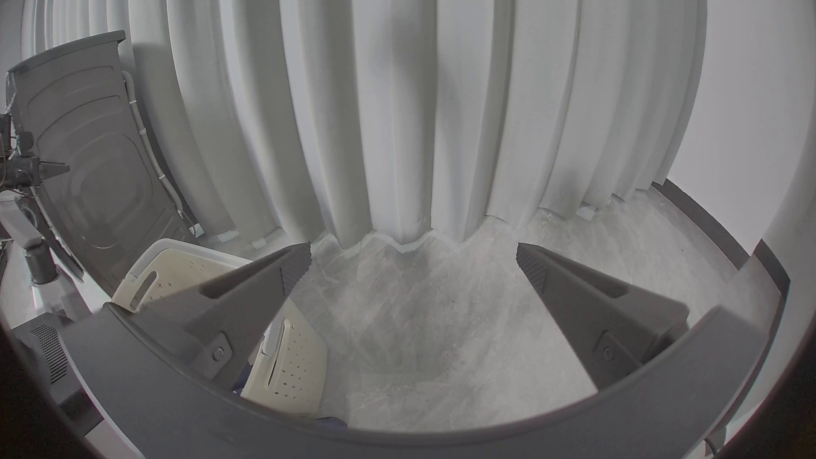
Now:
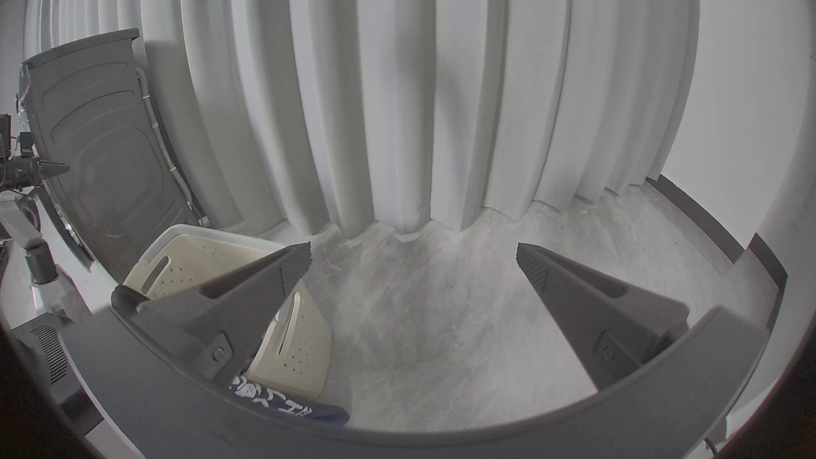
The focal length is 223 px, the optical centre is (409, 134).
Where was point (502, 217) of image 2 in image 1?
[506, 226]
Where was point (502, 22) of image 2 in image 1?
[508, 19]
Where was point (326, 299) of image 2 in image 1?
[321, 313]
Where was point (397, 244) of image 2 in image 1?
[395, 255]
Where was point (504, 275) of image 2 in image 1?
[508, 288]
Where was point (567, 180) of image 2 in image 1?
[573, 186]
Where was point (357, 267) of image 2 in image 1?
[354, 279]
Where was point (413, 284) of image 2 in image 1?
[413, 297]
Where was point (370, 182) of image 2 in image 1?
[367, 190]
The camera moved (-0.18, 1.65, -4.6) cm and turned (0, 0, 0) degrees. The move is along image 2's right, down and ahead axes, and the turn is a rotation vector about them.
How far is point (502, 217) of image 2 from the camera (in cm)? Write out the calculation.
In image 1: (506, 226)
Lens distortion: too large to triangulate
Depth ≈ 83.1 cm
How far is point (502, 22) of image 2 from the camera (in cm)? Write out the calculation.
In image 1: (508, 19)
Lens distortion: too large to triangulate
Depth ≈ 53.8 cm
